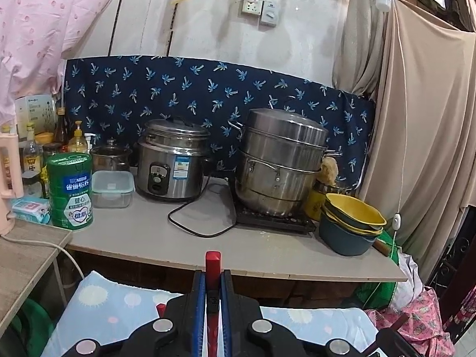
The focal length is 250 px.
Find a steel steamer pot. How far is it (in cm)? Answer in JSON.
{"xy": [283, 149], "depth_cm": 69.2}
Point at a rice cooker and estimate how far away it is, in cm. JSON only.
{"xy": [174, 151], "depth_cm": 77.2}
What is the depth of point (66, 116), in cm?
95.7
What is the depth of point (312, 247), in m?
0.75
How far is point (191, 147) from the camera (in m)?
0.80
